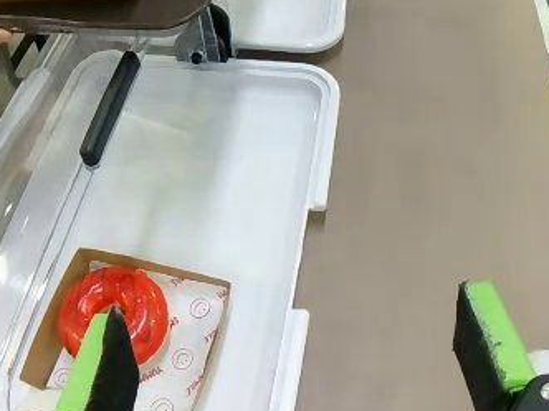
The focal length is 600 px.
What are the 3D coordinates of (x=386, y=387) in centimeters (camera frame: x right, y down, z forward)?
(9.1, 14.8, 46.7)

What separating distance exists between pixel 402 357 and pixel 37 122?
0.432 meters

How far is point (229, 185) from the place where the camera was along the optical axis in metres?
0.568

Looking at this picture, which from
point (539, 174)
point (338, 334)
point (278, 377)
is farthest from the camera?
point (539, 174)

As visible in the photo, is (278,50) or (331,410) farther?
(278,50)

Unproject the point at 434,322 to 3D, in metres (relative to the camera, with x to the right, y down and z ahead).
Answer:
(0.136, 0.101, 0.495)

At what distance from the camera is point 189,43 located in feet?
2.005

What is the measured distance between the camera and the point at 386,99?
63.0 cm

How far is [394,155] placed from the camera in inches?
23.27

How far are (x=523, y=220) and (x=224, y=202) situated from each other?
28.7 cm

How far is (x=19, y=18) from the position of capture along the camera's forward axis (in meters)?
0.412

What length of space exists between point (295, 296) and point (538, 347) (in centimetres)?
21.7

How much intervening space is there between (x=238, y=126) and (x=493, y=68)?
30.5 centimetres

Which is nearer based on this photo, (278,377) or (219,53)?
(278,377)

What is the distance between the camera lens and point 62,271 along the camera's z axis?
52.0cm

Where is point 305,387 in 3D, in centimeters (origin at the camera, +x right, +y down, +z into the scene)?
(2.6, 14.7, 47.0)

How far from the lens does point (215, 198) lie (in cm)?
56.1

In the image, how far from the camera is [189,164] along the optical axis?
0.584 meters

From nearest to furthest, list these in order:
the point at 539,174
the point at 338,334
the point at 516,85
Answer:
the point at 338,334 → the point at 539,174 → the point at 516,85

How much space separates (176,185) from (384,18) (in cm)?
33.8

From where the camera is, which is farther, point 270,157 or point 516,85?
point 516,85

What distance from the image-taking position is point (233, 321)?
49.5cm

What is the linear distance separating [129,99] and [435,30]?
1.222 feet
